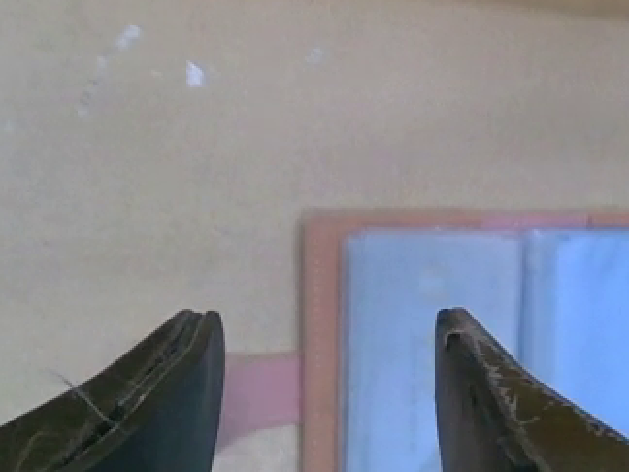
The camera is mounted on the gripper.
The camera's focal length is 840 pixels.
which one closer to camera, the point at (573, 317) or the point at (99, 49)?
The point at (99, 49).

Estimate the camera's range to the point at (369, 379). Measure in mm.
266 millimetres.

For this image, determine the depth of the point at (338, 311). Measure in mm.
263 millimetres.

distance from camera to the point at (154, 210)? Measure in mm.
246 millimetres.

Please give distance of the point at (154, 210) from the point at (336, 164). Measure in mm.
57 millimetres.

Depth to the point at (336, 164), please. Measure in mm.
260 millimetres.

